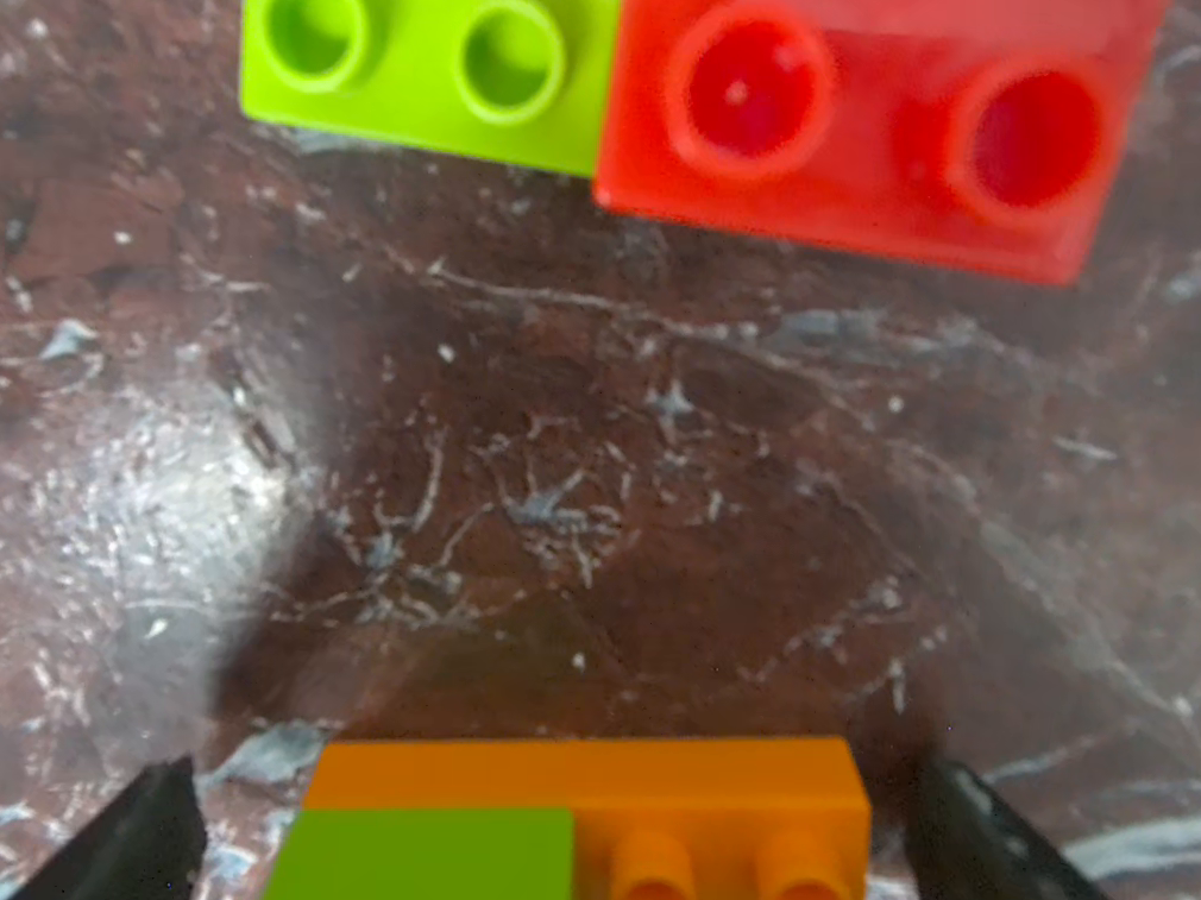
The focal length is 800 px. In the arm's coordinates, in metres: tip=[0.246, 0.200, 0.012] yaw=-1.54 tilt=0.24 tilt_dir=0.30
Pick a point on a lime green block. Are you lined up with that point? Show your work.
Lime green block: at (403, 897)
Going straight down, the gripper lands at: (552, 803)
Gap right in the image: about -0.014 m
Gap up in the image: about 0.005 m, ignoring height (the point only appears below the landing spot because of the viewpoint)
Image right, in the arm's axes = (cos(yaw), sin(yaw)) = (cos(-1.54), sin(-1.54)) = (0.031, -1.000)
Image up, in the arm's axes = (-sin(yaw), cos(yaw)) = (1.000, 0.031)
Move = gap right * image right + gap up * image up = -0.014 * (0.031, -1.000) + 0.005 * (1.000, 0.031) = (0.005, 0.014) m
Target = tip + move = (0.246, 0.200) + (0.005, 0.014) = (0.251, 0.214) m
Distance to move = sqrt(0.005^2 + 0.014^2) = 0.015 m
Lined up (within 0.02 m)? 0.015 < 0.02, so yes
